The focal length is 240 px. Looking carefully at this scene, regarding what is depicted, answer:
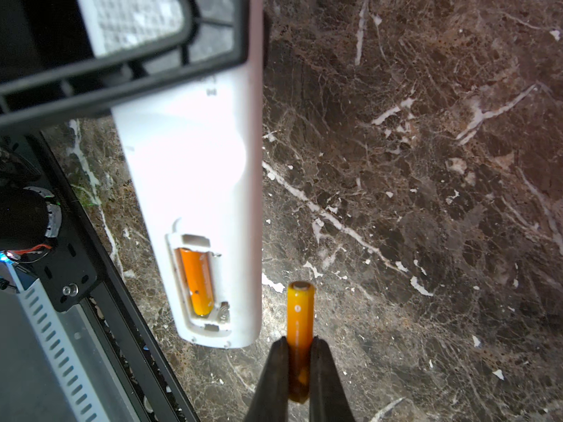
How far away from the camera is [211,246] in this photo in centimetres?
10.1

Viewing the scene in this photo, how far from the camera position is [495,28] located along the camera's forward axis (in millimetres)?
194

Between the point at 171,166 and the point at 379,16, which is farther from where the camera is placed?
the point at 379,16

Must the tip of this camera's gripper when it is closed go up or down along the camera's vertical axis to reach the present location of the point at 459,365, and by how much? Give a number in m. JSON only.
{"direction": "down", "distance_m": 0.068}

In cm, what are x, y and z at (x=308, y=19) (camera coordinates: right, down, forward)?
(2.8, -17.6, 23.6)

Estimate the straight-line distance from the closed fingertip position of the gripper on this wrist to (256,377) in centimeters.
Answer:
17.0

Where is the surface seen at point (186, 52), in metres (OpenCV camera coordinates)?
(-0.024, -0.038, 0.063)

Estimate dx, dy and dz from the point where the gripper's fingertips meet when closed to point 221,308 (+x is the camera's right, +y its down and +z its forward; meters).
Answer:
(-0.036, -0.005, 0.032)

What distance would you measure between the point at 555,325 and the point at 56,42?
323mm

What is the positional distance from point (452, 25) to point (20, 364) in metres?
0.570

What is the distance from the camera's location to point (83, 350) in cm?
27.7

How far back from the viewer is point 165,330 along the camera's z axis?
0.256 metres

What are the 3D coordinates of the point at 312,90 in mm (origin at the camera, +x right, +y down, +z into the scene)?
(31, -109, 231)

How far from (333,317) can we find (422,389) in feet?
0.300

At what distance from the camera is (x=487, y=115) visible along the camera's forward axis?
191mm

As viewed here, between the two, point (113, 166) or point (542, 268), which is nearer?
point (542, 268)

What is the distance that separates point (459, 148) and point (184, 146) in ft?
0.719

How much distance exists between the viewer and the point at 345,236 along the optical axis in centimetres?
21.5

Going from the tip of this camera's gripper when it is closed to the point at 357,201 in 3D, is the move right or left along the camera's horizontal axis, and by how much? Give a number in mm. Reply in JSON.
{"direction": "right", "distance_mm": 65}

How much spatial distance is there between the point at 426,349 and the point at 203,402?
8.64 inches

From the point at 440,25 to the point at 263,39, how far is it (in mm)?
222

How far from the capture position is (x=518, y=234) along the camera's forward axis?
0.591ft

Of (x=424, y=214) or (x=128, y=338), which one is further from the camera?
(x=128, y=338)

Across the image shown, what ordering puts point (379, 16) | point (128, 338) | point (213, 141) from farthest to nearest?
point (128, 338), point (379, 16), point (213, 141)

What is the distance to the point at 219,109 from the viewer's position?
7.4 cm

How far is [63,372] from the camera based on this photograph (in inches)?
11.12

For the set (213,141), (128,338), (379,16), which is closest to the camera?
(213,141)
